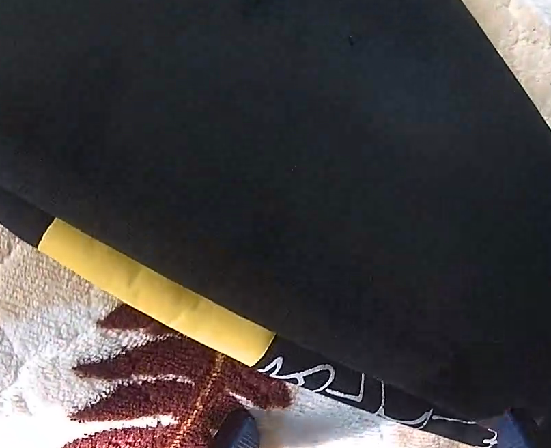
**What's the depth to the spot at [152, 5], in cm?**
9.5 centimeters

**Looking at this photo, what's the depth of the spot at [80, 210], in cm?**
9.1 centimeters

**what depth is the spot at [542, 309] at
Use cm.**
12.5 centimeters

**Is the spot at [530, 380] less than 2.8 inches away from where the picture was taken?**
no

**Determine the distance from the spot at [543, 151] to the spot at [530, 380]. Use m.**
0.085 meters

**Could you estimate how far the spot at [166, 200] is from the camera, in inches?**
3.8 inches

